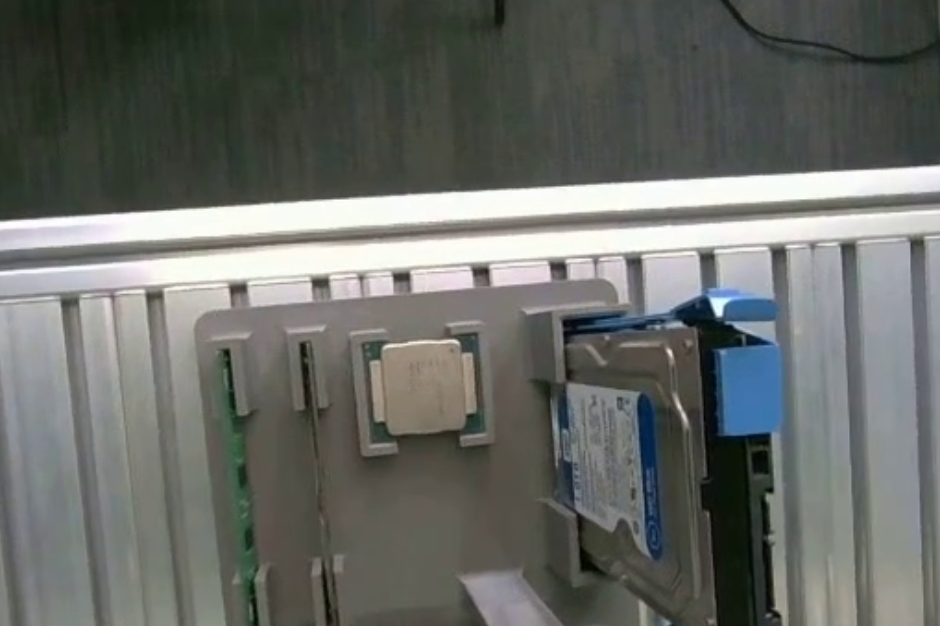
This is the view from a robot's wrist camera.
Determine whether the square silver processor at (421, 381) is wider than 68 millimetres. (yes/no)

no

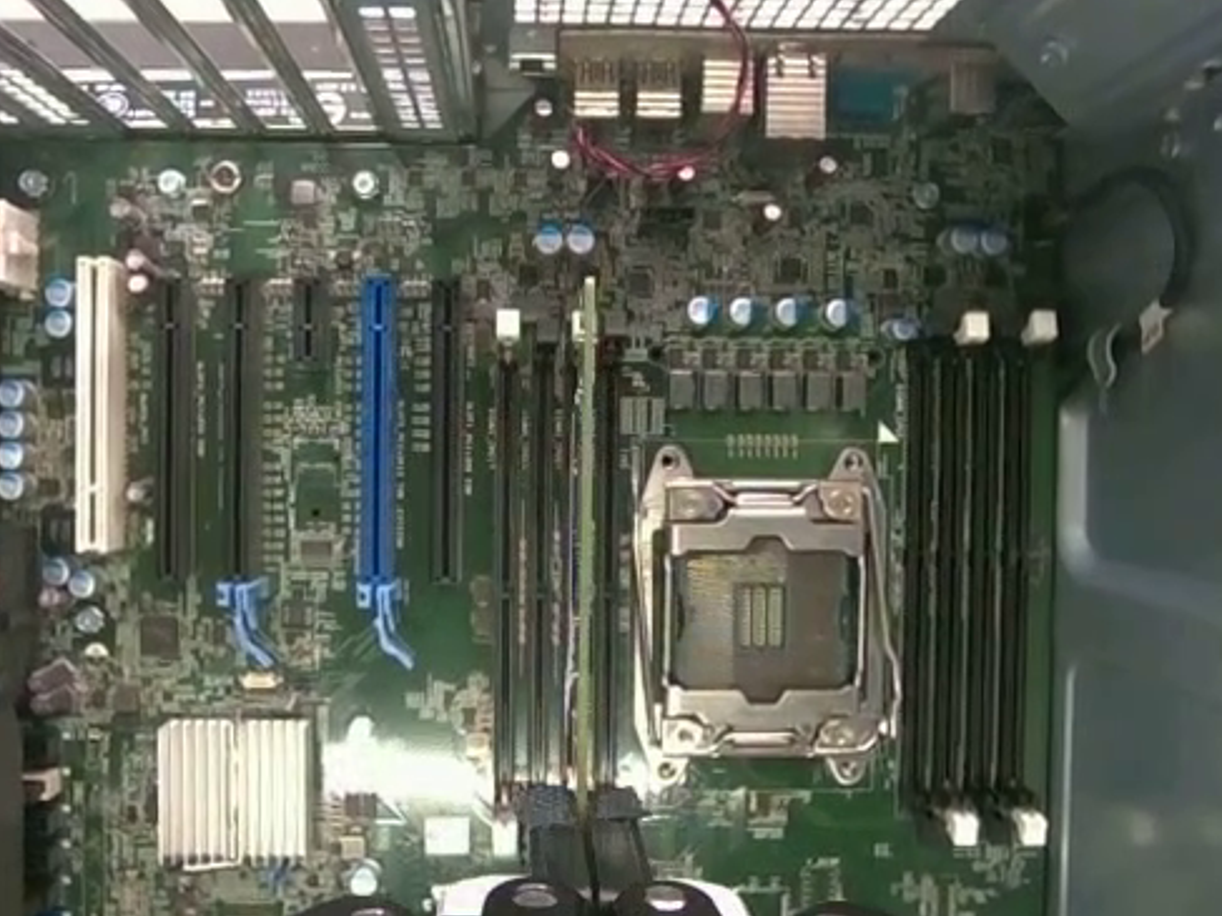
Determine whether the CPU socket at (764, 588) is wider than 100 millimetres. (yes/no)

no

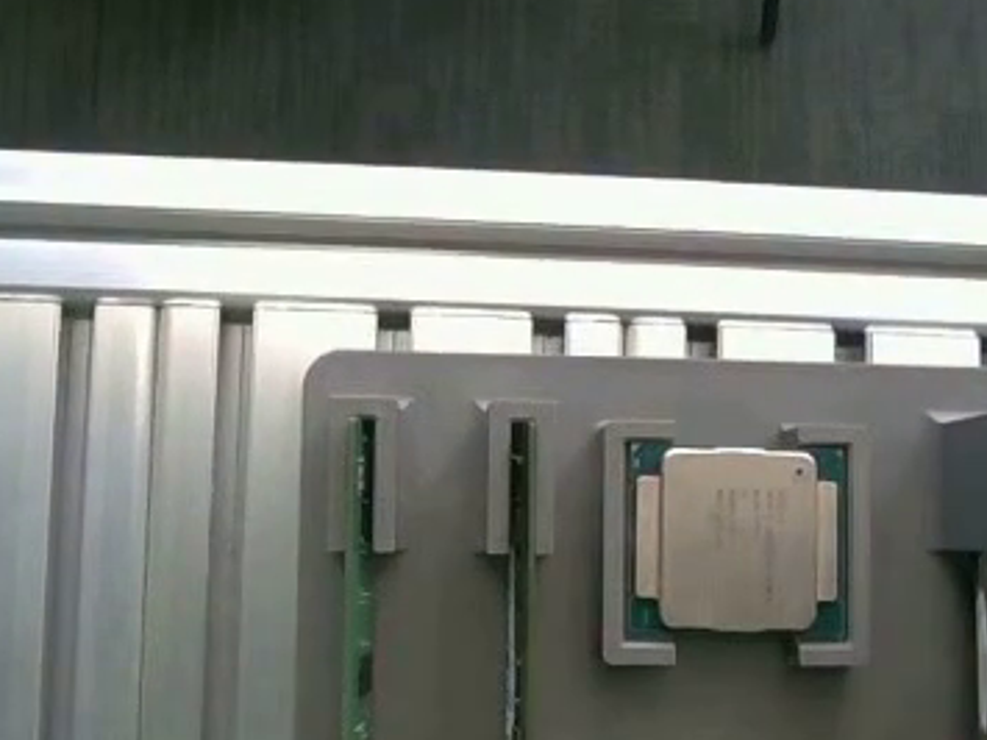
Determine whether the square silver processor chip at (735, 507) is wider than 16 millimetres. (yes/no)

yes

